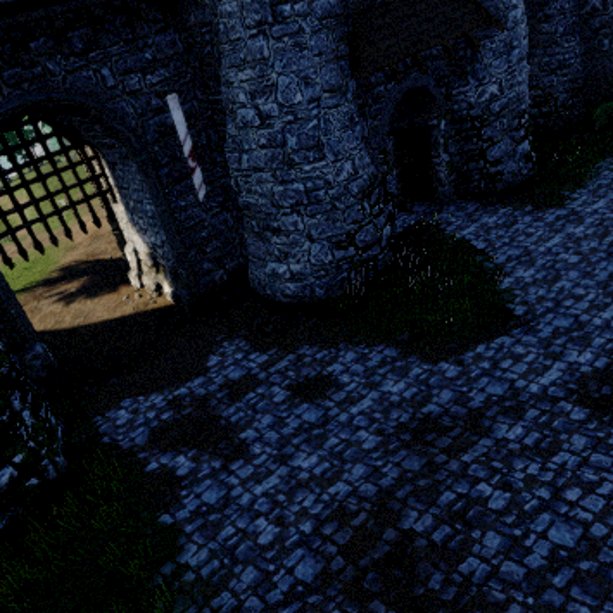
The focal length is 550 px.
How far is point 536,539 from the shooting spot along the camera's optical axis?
7.88m

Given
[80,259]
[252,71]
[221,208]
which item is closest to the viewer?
[252,71]

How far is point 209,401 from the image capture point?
13073mm

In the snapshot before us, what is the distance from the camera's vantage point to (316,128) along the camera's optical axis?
14399 mm

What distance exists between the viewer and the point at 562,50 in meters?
23.9

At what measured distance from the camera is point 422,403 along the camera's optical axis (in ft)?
37.8

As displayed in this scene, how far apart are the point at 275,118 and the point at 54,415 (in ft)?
29.6

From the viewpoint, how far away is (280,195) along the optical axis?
600 inches

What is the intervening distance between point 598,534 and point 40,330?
703 inches

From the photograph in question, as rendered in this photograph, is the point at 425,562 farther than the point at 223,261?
No

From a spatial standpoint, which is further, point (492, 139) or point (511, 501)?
point (492, 139)

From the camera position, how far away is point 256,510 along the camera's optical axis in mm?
9824

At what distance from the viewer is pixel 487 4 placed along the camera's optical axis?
18.5 metres

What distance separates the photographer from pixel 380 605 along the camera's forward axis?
7498mm

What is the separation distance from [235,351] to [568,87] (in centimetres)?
1871

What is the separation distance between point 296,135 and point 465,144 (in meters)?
8.14

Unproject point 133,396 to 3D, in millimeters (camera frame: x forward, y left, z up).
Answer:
(13982, 4458, -2375)

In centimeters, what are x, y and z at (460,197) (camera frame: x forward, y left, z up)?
(2034, -543, 370)

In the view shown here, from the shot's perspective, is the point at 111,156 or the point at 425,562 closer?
the point at 425,562

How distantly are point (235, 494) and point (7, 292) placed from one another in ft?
26.7

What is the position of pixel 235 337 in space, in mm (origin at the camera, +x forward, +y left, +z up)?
(15490, 2001, -958)

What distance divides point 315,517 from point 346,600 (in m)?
1.76

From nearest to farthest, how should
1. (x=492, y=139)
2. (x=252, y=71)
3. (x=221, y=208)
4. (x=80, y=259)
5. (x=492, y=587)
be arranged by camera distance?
(x=492, y=587), (x=252, y=71), (x=221, y=208), (x=492, y=139), (x=80, y=259)
